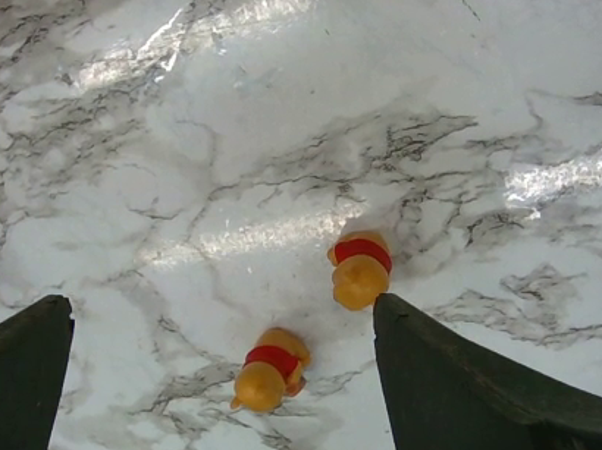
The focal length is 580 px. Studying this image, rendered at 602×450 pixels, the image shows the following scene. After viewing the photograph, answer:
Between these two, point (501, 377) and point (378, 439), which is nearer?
point (501, 377)

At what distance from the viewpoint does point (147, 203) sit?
12.41 inches

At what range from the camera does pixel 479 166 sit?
0.273m

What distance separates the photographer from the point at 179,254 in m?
0.322

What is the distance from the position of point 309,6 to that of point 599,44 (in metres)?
0.122

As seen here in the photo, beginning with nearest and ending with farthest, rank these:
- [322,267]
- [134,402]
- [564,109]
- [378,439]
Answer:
[564,109]
[322,267]
[378,439]
[134,402]

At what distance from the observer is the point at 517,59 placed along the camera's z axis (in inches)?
10.02

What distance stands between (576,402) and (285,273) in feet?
0.773

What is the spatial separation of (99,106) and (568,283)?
25.2 centimetres

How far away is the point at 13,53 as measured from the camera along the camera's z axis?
301 mm

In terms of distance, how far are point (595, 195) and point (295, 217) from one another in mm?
137

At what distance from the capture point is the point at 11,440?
105mm

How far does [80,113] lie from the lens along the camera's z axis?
1.001 ft

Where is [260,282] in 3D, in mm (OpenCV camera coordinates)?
(-23, 31, 317)

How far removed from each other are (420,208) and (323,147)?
0.182 feet

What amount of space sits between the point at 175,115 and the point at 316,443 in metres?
0.209

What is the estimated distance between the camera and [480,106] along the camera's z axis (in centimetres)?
26.4

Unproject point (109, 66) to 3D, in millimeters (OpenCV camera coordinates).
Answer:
(-100, -83, 293)

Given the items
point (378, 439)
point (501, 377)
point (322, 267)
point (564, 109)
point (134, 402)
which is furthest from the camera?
point (134, 402)

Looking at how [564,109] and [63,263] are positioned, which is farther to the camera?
[63,263]

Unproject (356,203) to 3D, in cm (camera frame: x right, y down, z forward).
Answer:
(2.7, -1.1, 29.1)

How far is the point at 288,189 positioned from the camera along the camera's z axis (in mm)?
296

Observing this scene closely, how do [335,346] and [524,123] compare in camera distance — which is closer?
[524,123]
